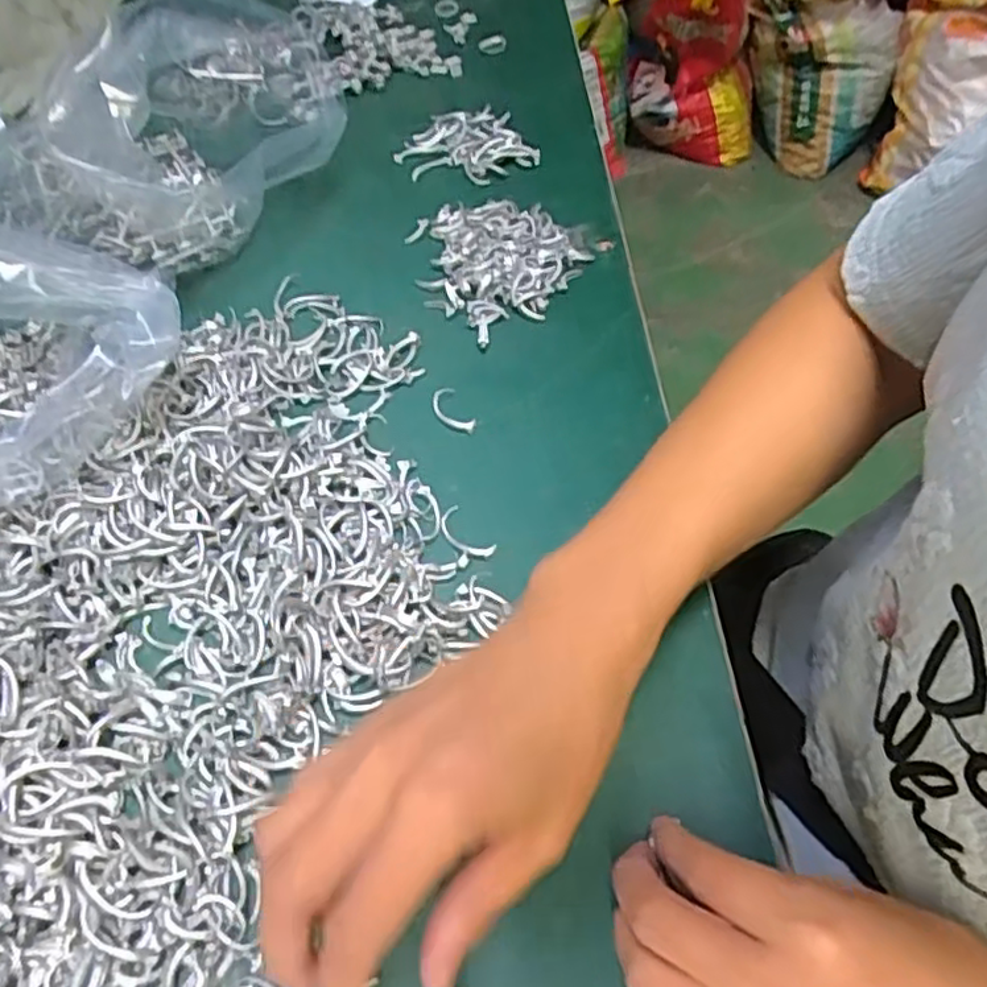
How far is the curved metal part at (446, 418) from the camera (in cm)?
40.7
